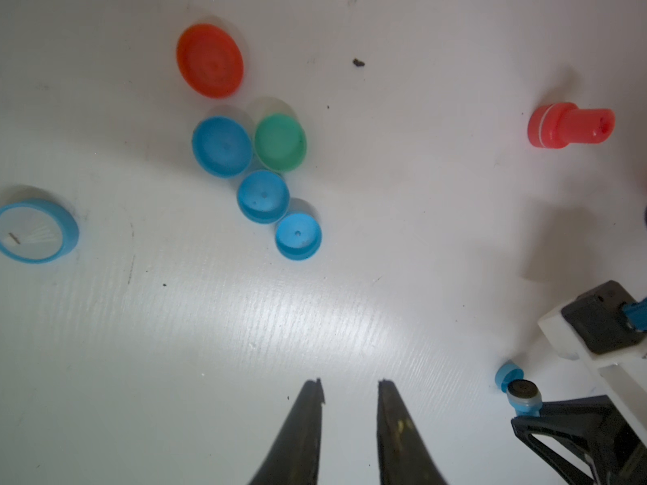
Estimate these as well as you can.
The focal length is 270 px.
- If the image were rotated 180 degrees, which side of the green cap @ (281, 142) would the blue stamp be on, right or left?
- Left
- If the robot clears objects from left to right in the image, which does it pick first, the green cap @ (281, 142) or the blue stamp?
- The green cap
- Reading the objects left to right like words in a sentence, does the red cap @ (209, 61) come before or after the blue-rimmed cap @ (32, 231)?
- After
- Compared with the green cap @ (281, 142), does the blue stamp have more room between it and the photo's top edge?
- Yes
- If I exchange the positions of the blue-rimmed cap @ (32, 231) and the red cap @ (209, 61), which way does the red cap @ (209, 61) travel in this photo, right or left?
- Left
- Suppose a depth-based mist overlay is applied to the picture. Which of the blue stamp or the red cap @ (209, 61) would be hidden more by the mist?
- The blue stamp
